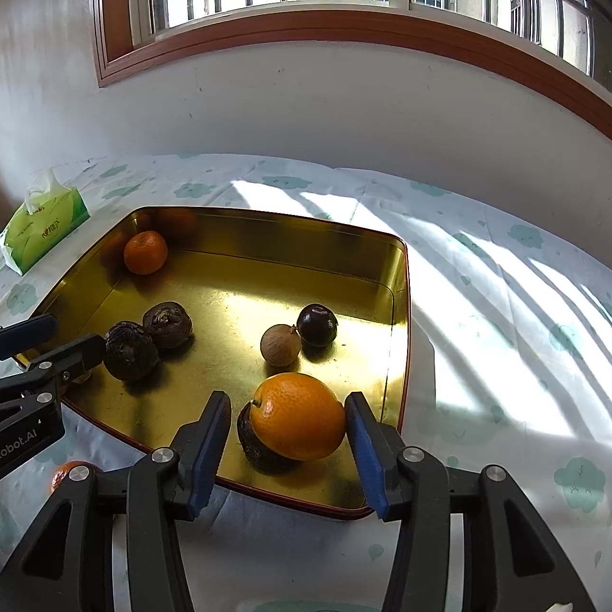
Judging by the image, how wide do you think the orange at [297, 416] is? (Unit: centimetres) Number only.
3.8

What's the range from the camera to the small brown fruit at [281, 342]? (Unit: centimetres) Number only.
16.9

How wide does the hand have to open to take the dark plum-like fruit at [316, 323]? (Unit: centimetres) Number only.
2.6

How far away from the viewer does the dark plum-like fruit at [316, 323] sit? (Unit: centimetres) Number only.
17.9

